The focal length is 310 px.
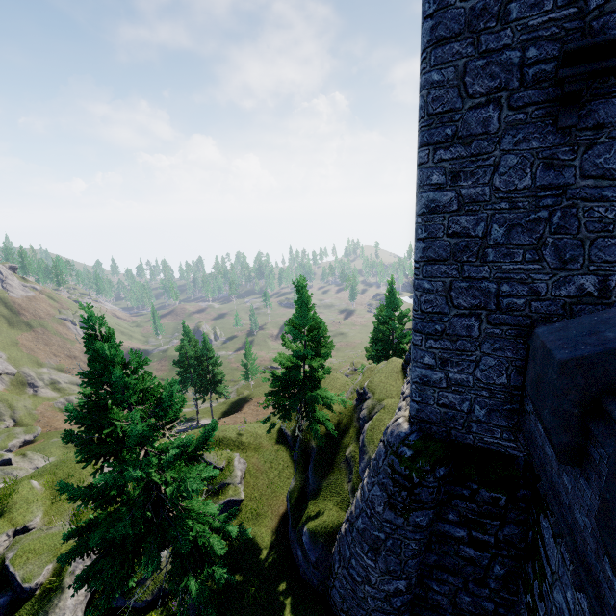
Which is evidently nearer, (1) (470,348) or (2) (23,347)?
(1) (470,348)

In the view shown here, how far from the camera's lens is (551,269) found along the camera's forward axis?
715 cm

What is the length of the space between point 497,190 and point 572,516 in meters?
6.54

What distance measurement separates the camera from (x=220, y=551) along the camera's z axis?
9.30 metres

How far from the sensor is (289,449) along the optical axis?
21.5m

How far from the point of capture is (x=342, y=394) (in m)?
18.5

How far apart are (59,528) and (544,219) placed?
72.9 feet

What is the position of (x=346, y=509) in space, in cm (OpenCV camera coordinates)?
(168, 892, 1362)

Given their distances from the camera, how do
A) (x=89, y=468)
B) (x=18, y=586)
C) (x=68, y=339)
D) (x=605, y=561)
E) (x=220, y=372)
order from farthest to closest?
(x=68, y=339)
(x=220, y=372)
(x=89, y=468)
(x=18, y=586)
(x=605, y=561)

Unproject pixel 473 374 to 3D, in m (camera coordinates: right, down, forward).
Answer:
(4.59, 1.86, 8.57)

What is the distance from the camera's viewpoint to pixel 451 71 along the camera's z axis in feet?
23.1

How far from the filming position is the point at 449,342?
28.3ft

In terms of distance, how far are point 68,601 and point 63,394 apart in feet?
225

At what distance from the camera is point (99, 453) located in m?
9.25

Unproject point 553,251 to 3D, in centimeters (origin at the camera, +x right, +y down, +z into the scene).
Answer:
(563, -129, 705)

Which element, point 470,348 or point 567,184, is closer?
point 567,184

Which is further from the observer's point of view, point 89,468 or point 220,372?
point 220,372

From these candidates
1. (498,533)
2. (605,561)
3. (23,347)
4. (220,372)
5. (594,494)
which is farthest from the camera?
(23,347)

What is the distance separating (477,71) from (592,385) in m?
6.79

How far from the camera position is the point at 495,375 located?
8.31 meters

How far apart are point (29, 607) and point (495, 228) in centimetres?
1977

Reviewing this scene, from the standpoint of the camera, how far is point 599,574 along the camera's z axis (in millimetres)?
4164

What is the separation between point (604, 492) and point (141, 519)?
10412mm
